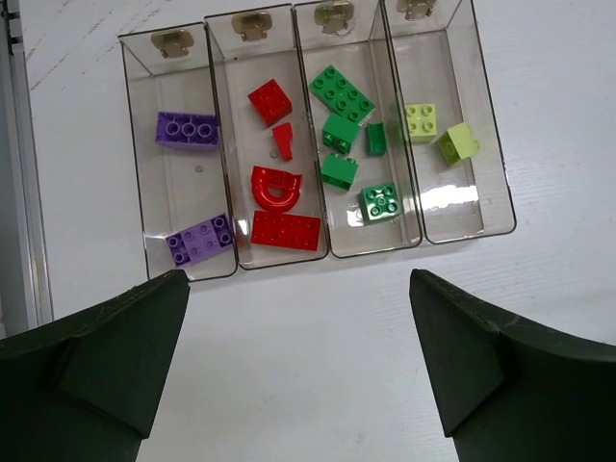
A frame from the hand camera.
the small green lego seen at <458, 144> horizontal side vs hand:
right
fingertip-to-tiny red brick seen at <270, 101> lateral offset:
left 1.3 inches
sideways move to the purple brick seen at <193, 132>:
left 4.2 inches
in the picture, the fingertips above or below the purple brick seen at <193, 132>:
below
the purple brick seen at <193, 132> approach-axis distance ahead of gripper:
8.9 inches
